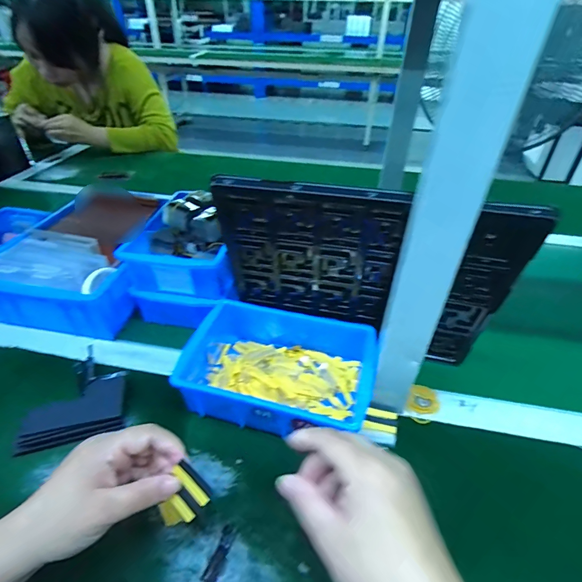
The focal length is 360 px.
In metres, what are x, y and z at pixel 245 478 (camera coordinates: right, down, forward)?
(-0.045, 0.184, 0.354)

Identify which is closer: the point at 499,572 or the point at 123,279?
the point at 499,572

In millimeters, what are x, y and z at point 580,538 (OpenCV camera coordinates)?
(252, 215, 313)

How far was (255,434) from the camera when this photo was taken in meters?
0.39

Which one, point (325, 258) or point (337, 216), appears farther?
point (325, 258)

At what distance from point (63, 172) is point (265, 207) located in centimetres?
97.3

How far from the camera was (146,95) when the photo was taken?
3.611ft

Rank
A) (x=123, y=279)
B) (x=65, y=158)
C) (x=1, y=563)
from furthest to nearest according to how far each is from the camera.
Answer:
(x=65, y=158)
(x=123, y=279)
(x=1, y=563)

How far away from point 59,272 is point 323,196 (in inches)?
15.54

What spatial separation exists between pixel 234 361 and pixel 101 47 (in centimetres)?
130.6

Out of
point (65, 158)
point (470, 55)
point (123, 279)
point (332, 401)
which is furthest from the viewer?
point (65, 158)

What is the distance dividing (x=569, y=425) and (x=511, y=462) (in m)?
0.10

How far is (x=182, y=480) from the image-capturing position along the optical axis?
277 mm

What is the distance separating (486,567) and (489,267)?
25.2cm

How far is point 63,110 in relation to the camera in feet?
3.89

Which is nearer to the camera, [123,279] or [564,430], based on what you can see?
[564,430]

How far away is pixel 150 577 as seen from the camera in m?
0.29

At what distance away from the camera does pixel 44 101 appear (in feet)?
3.64

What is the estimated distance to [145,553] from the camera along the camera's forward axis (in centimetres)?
29.8

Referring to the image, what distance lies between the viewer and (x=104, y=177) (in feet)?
3.31

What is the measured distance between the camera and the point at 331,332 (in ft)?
1.49

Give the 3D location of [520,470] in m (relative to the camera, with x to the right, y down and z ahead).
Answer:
(0.229, 0.180, 0.360)

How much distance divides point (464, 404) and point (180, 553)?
33.2 centimetres
